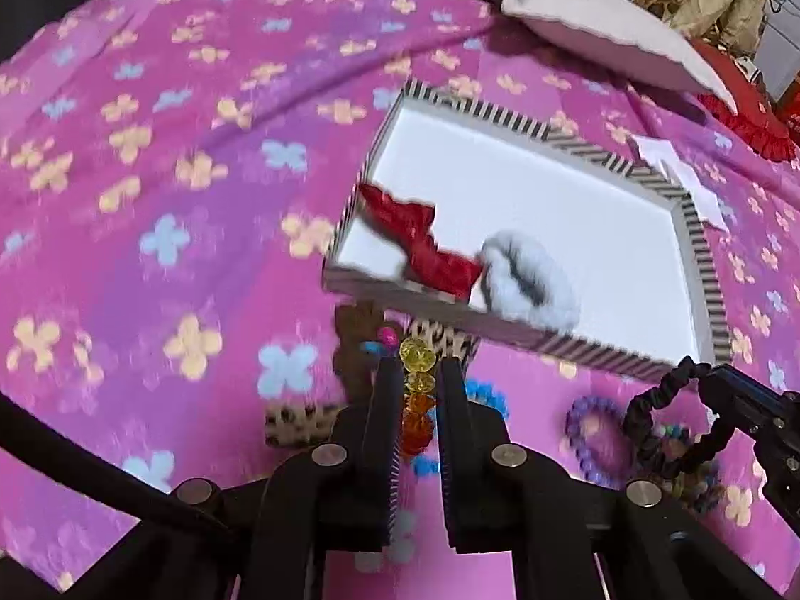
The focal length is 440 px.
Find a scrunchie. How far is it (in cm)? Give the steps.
Location: (525, 286)
Endpoints: (485, 268), (573, 292)
Span in pixels = √((573 - 485)² + (292 - 268)²) = 91 px
Real span ≈ 6.3 cm
Distance = focal length × real span / span in pixels = 440 × 6.3 / 91 = 30.5 cm
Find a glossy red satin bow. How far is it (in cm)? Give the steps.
Location: (407, 222)
Endpoints: (383, 189), (468, 296)
Span in pixels = √((468 - 383)² + (296 - 189)²) = 137 px
Real span ≈ 9.6 cm
Distance = focal length × real span / span in pixels = 440 × 9.6 / 137 = 30.8 cm
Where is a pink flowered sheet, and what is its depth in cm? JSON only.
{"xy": [171, 145], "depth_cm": 31.6}
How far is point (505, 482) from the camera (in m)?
0.07
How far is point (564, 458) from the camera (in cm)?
25.7
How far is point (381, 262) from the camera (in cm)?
31.0
